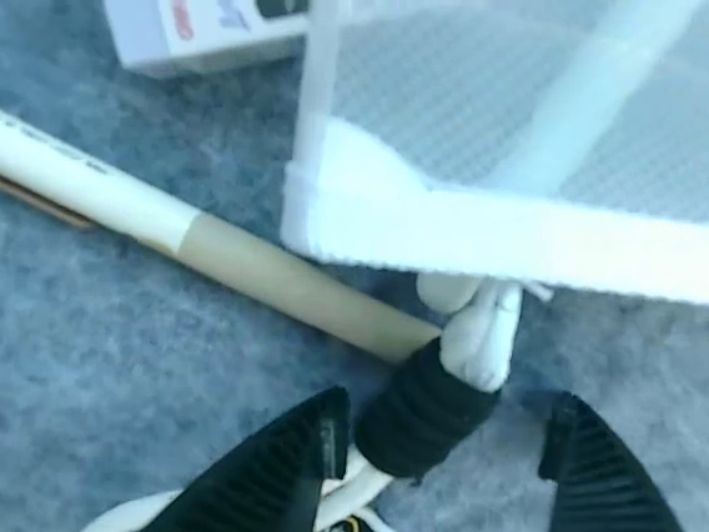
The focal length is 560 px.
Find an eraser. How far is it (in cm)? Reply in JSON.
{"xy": [204, 31], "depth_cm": 8.9}
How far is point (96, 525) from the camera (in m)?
0.13
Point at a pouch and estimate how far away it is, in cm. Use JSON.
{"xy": [534, 150], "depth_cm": 10.6}
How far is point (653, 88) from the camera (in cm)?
10.3
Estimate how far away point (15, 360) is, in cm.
12.3
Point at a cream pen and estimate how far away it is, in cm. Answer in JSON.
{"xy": [222, 244], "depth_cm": 10.8}
